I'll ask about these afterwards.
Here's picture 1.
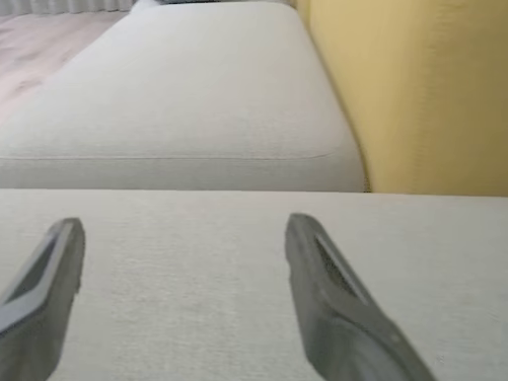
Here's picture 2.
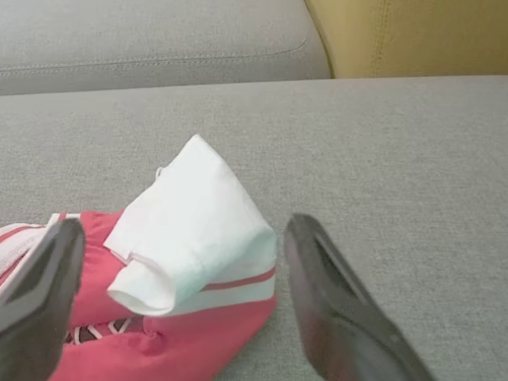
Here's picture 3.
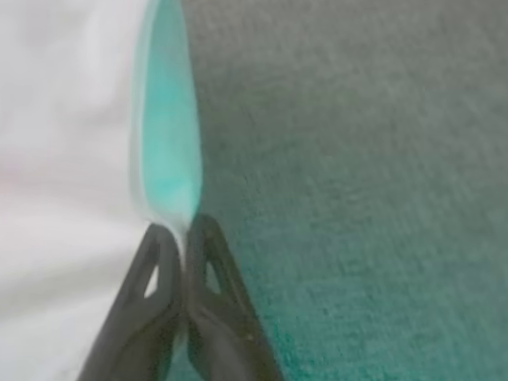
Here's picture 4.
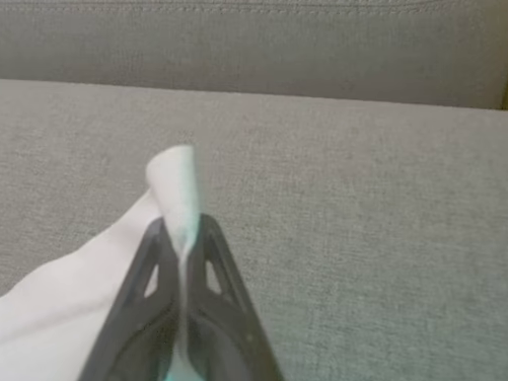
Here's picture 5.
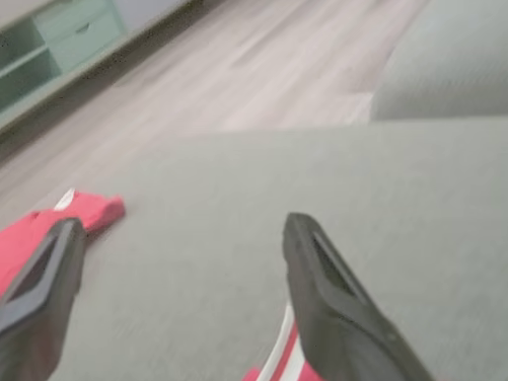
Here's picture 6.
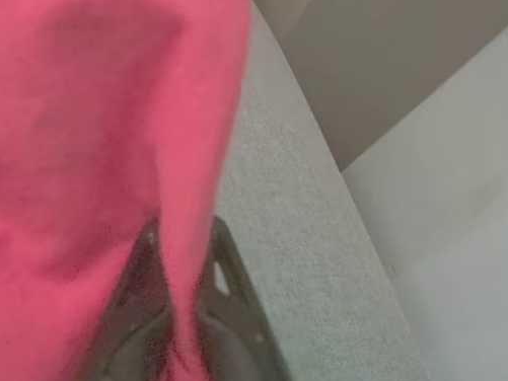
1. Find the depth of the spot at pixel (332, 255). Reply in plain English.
That's 23.2 centimeters.
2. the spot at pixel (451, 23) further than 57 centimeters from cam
nope
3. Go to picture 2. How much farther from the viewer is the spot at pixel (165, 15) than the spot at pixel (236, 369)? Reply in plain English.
It's 46.0 centimeters farther away.
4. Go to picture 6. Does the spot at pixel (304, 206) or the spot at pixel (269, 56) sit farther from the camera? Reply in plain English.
Looks like the spot at pixel (269, 56).
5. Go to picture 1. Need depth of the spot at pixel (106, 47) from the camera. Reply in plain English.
107.9 centimeters or so.
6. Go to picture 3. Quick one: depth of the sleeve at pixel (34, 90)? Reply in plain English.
Looks like 12.4 centimeters.
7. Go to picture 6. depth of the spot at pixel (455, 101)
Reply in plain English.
Somewhere near 52.6 centimeters.
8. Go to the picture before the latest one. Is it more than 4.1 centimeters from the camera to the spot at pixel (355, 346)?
yep
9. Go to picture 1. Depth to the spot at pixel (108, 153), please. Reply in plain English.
65.6 centimeters from the camera.
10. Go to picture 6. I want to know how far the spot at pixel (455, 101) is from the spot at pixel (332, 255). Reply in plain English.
35.5 centimeters or so.
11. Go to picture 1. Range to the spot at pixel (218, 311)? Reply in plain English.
Looks like 32.5 centimeters.
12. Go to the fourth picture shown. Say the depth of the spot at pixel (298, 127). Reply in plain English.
Maybe 23.0 centimeters.
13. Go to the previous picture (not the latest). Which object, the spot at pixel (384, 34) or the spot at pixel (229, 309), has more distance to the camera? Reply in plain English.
The spot at pixel (384, 34) is farther.
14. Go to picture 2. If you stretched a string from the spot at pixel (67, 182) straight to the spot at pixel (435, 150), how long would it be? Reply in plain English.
Somewhere around 25.6 centimeters.
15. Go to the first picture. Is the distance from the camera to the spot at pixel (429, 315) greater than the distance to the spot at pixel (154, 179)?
nope
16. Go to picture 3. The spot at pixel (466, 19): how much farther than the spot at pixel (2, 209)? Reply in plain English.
2.0 centimeters more distance.
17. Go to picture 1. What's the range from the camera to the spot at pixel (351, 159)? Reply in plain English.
It's about 69.7 centimeters away.
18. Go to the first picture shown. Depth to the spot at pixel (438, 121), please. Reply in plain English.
57.9 centimeters from the camera.
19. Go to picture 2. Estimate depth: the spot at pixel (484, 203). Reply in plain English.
Close to 32.3 centimeters.
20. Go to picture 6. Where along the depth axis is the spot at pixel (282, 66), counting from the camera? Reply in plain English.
It's roughly 30.8 centimeters from the lens.
